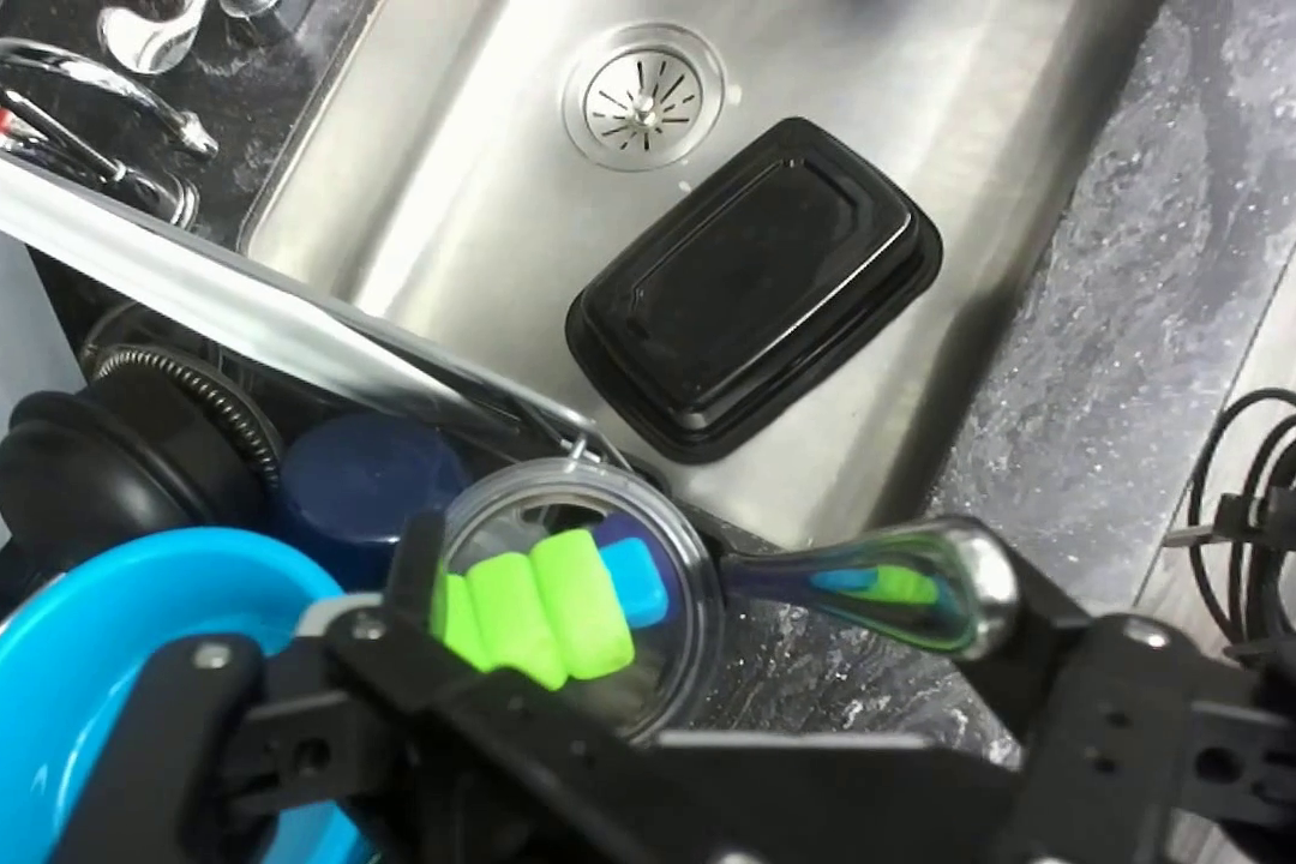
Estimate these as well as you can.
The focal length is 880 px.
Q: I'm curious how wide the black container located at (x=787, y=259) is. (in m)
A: 0.149 m.
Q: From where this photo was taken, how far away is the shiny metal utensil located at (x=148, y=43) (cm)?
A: 47.4 cm.
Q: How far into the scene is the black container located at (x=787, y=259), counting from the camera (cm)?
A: 55.6 cm.
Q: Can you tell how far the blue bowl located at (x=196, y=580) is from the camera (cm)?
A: 24.1 cm.
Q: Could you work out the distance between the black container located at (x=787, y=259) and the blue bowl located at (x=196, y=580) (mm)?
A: 433 mm.
